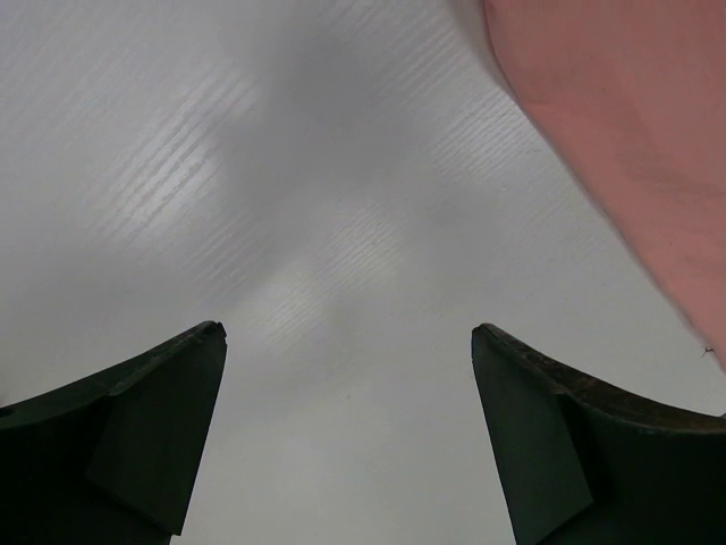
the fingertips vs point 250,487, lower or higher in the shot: higher
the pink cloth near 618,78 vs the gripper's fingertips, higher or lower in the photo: higher
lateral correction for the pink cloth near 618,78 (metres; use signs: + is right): 0.134
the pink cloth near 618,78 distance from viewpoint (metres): 0.222
